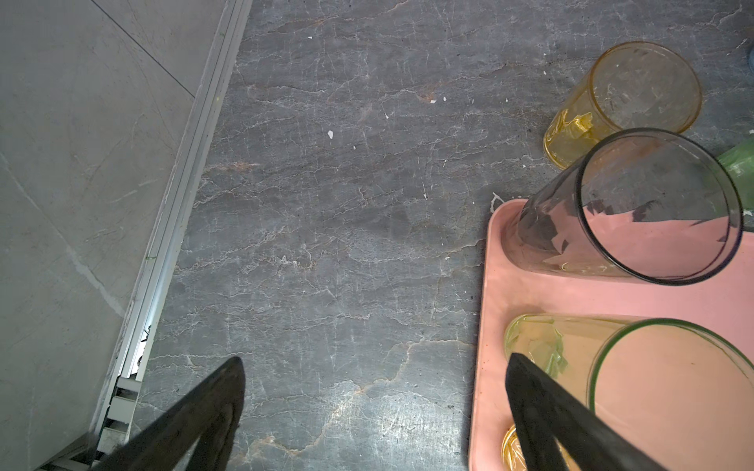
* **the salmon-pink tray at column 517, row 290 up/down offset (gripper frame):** 9.0 cm down.
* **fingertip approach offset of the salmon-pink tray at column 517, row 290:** 15.0 cm.
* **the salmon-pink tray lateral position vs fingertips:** 14.6 cm to the right.
